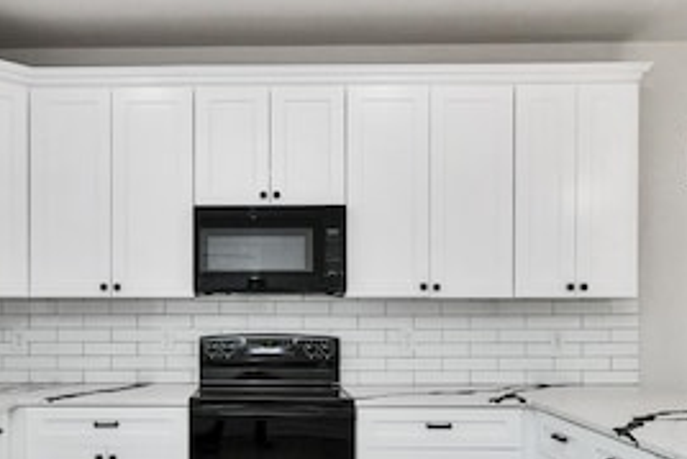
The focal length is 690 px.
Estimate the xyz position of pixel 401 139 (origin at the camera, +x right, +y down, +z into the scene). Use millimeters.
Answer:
(259, -432, 3639)

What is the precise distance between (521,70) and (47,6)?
236 cm

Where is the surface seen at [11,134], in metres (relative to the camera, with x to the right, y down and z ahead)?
(-1.70, -0.48, 3.35)

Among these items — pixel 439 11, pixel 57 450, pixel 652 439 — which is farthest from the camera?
pixel 439 11

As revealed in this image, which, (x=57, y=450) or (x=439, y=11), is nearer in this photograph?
(x=57, y=450)

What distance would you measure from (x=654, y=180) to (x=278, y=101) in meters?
2.12

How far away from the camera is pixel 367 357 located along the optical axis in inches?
148

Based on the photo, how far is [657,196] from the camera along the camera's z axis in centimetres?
410

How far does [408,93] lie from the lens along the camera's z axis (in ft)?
12.0

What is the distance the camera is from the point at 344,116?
362 centimetres

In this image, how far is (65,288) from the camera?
11.0 ft

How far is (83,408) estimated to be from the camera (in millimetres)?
3016

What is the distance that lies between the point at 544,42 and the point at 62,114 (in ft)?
8.62

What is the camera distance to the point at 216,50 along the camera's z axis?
154 inches

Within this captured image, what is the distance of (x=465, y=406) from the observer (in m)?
3.29

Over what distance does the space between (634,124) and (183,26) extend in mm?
2339

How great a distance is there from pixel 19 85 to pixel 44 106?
159mm

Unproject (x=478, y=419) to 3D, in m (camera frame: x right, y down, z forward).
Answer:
(0.61, 0.91, 3.29)

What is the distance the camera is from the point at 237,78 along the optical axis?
11.7 feet

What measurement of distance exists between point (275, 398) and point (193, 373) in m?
0.70

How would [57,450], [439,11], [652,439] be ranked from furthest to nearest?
[439,11] → [57,450] → [652,439]

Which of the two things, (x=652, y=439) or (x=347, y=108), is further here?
(x=347, y=108)
